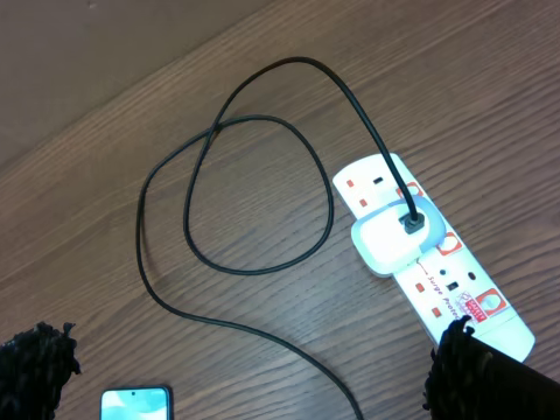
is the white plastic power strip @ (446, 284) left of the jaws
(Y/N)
N
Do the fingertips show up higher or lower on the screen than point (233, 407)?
higher
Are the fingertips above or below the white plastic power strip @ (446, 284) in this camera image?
below
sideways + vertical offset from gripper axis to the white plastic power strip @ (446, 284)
right: 15.4 centimetres; down: 11.2 centimetres
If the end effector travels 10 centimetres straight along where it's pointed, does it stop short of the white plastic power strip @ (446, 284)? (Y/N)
Y
